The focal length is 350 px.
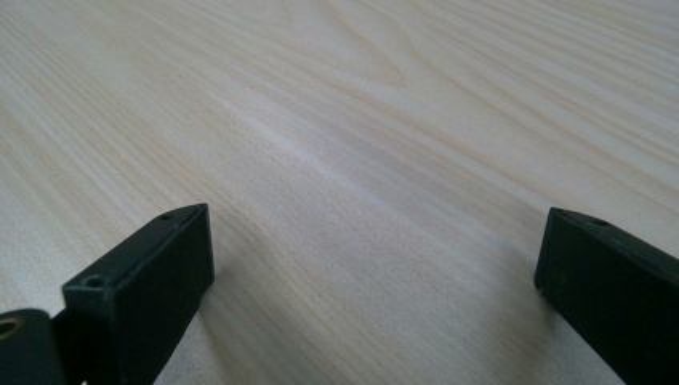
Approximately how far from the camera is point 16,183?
11.4 centimetres

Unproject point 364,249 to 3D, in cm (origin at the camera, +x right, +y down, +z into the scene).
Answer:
(0.7, 1.7, 10.2)

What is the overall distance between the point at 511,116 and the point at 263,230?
95mm

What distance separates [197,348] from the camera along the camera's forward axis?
0.090 m

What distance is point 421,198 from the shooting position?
11.0 centimetres

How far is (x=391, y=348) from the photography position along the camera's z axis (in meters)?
0.090

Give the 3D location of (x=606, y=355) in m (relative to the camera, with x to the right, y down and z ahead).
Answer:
(0.053, 0.032, 0.068)

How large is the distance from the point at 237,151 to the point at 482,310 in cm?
9.0

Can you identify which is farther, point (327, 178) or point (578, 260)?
point (327, 178)

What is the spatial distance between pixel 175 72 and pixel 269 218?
7.5 centimetres

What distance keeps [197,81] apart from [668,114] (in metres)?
0.173

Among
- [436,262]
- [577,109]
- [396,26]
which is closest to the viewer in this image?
[436,262]

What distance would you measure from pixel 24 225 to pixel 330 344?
101mm

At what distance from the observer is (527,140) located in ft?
0.392

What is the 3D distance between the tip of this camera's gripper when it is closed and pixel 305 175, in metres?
0.023

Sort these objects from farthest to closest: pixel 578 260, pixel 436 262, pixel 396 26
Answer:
1. pixel 396 26
2. pixel 436 262
3. pixel 578 260

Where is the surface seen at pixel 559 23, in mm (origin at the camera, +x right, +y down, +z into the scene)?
(94, -72, 147)

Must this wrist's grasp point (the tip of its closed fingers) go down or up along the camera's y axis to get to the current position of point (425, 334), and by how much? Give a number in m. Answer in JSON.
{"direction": "down", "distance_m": 0.031}

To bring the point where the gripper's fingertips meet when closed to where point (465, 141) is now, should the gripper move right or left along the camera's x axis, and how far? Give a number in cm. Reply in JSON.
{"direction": "right", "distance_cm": 3.5}

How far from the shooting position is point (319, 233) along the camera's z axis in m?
0.105

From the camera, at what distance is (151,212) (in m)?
0.108

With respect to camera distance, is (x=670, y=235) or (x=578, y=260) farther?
(x=670, y=235)

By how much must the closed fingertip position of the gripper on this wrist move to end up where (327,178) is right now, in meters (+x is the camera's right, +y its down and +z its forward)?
(-0.013, -0.011, 0.001)

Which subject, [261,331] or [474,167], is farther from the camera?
[474,167]

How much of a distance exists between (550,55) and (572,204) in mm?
67

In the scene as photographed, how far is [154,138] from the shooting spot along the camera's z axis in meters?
0.121

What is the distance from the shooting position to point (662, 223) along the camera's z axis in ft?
0.343
